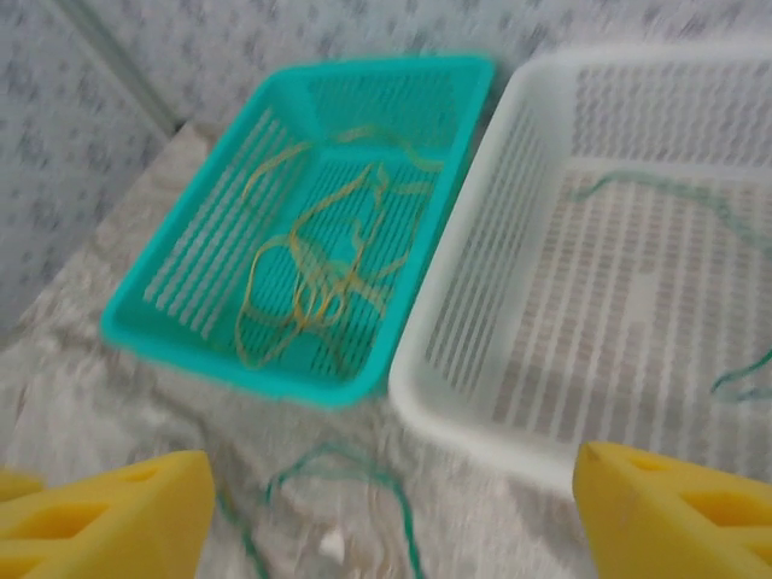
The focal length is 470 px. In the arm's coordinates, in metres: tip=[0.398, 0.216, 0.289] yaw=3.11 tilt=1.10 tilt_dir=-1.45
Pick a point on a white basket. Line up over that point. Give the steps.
White basket: at (477, 404)
Going straight down, the gripper lands: below the image
Error right in the image ≈ -0.006 m
Error up in the image ≈ 0.112 m
Image right, in the arm's axes = (cos(yaw), sin(yaw)) = (cos(3.11), sin(3.11)) = (-1.000, 0.032)
Image up, in the arm's axes = (-sin(yaw), cos(yaw)) = (-0.032, -1.000)
Move = error right × image right + error up × image up = -0.006 × (-1.000, 0.032) + 0.112 × (-0.032, -1.000) = (0.002, -0.112) m
Target = tip + move = (0.398, 0.216) + (0.002, -0.112) = (0.400, 0.104) m
Distance to move = √(0.002² + (-0.112)²) = 0.112 m
Lined up before the move (within 0.02 m)? 0.112 ≥ 0.02, so no
